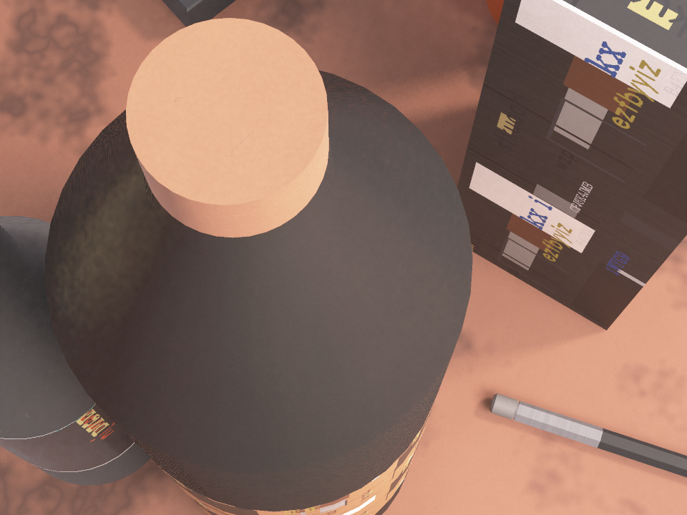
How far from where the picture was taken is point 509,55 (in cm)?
35.2

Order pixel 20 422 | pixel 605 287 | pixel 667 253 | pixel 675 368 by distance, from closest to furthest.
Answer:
1. pixel 20 422
2. pixel 667 253
3. pixel 605 287
4. pixel 675 368

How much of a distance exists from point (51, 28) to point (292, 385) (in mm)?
341

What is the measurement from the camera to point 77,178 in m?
0.27

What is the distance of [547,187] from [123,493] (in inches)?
7.72

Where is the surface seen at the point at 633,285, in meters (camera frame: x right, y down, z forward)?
(0.098, 0.009, 0.447)

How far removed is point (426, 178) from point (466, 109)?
0.908 feet

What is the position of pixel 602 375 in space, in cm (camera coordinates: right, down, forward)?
(9.8, 4.5, 50.0)

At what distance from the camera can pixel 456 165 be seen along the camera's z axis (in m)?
0.52

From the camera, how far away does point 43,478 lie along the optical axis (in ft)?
1.60

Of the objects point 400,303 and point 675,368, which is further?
point 675,368

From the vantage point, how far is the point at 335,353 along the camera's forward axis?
239mm

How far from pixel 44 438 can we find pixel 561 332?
0.694 feet

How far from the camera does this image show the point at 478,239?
49.7 centimetres

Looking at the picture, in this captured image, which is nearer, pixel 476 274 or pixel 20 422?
pixel 20 422

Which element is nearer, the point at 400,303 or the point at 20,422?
the point at 400,303

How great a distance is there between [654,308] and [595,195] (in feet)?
0.40

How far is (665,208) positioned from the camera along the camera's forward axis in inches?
14.93

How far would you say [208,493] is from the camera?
1.042 feet

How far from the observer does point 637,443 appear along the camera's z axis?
486mm

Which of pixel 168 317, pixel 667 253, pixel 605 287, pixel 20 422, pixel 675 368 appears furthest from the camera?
pixel 675 368

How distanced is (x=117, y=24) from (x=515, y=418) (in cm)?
22.7

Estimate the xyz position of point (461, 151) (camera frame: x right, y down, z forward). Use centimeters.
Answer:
(4.7, -4.2, 52.6)
